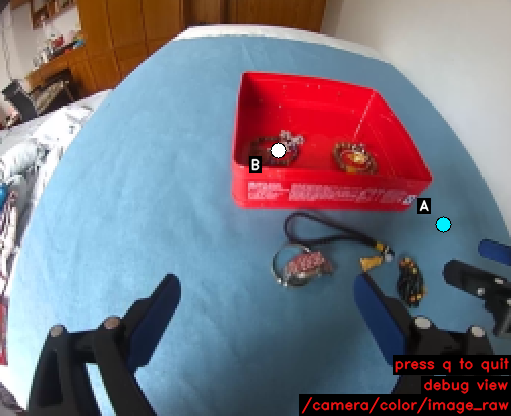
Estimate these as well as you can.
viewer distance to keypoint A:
262 millimeters
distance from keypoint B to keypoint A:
286 millimeters
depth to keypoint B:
308 millimeters
